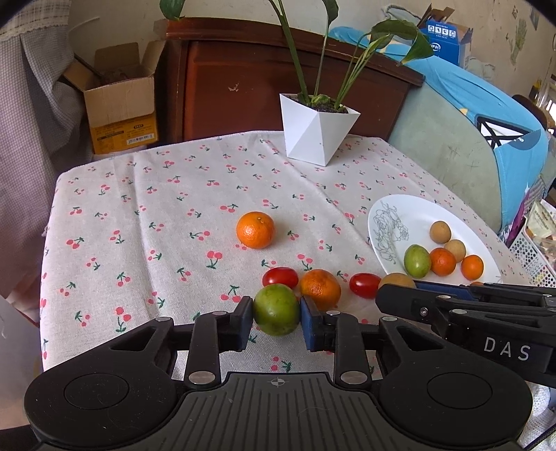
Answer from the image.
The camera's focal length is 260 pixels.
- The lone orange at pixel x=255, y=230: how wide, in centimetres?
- roughly 3 cm
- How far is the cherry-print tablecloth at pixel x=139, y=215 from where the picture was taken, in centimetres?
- roughly 22 cm
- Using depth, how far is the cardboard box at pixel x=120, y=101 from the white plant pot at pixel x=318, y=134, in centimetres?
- roughly 33 cm
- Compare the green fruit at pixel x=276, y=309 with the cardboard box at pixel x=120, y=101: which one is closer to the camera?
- the green fruit
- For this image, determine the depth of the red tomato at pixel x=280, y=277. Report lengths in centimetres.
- roughly 19 cm
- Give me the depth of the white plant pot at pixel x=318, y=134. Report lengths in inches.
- roughly 12 in
